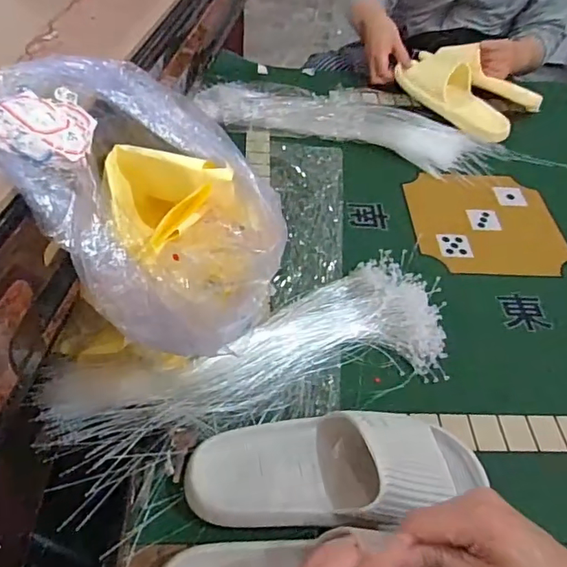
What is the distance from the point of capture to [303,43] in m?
2.425

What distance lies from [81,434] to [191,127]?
0.957ft

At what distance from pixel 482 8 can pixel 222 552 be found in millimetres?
1195

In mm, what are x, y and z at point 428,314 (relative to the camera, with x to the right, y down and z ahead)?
(162, 35, 567)

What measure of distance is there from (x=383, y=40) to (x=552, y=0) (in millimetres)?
446

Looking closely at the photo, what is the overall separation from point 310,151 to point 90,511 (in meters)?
0.592

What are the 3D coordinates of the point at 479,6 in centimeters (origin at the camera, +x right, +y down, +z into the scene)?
(43.0, -60.9, 111.3)

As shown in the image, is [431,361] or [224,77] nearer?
[431,361]

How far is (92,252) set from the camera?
0.337 meters

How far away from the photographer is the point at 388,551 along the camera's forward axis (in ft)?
0.948

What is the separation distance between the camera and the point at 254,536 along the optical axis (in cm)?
41.7

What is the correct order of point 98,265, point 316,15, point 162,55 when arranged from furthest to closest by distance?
1. point 316,15
2. point 162,55
3. point 98,265

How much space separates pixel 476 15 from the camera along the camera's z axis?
1138 mm

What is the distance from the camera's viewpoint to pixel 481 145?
2.730ft

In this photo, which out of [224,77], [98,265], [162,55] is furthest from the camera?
[224,77]

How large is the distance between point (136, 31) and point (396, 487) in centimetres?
47.6

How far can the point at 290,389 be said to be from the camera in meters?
0.523

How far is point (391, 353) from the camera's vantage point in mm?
555

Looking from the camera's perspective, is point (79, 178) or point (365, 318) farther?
point (365, 318)

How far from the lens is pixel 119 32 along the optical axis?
0.485m

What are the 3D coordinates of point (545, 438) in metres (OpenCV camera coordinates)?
(0.264, 0.156, 0.511)

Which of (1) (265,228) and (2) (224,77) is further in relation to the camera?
(2) (224,77)

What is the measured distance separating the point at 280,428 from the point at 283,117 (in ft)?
1.772
